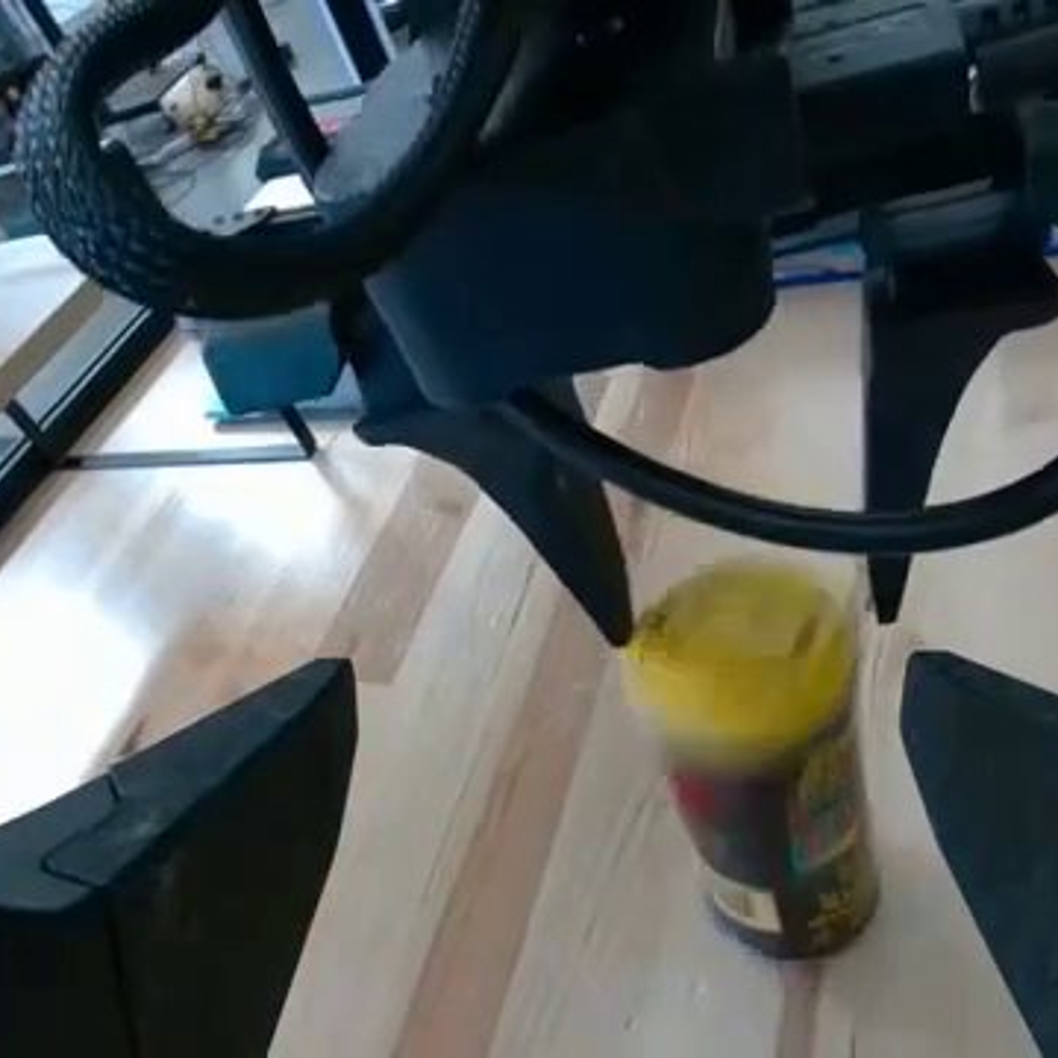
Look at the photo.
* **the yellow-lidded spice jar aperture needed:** 43 mm.
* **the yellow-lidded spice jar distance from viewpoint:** 190 mm.
